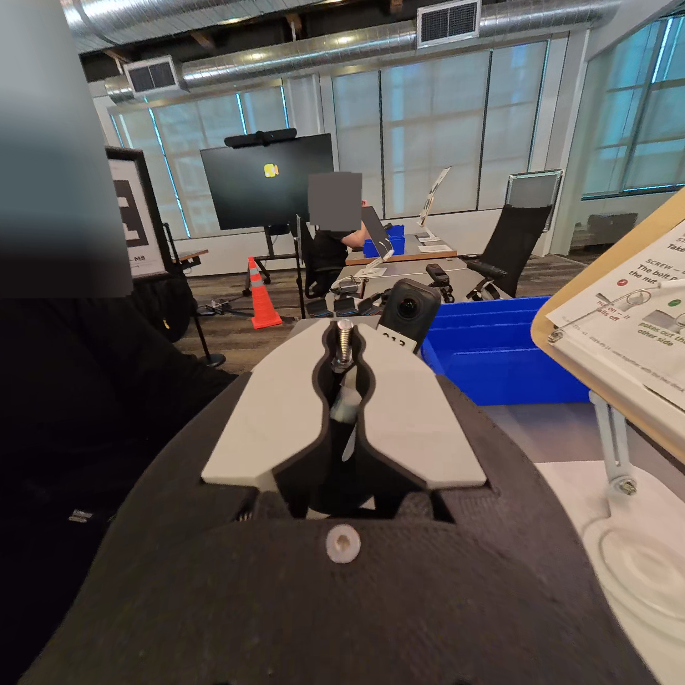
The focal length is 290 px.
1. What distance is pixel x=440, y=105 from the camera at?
Roughly 419.8 centimetres.
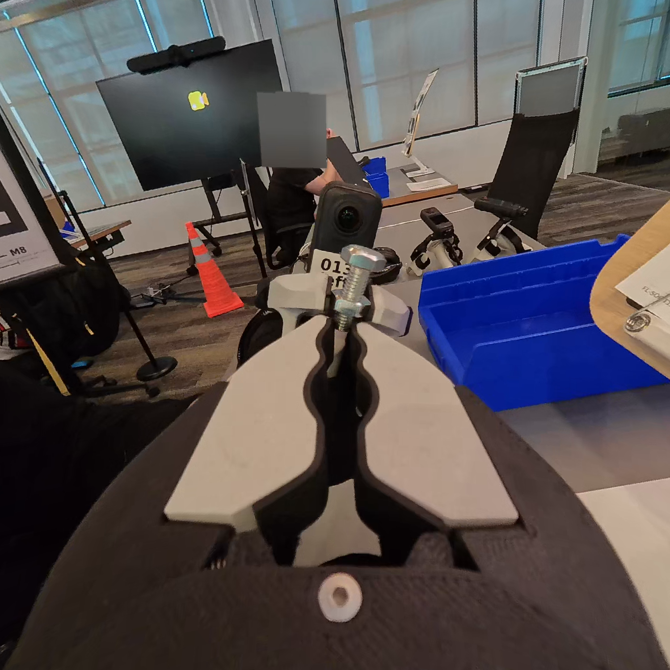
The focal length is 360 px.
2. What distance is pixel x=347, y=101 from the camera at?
Roughly 453.7 centimetres.
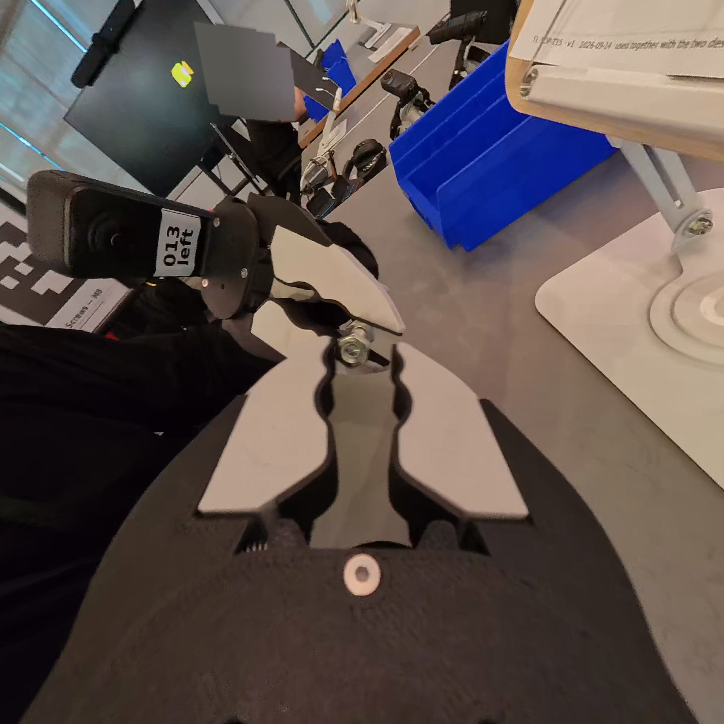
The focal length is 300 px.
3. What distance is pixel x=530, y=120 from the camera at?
Roughly 28.7 centimetres.
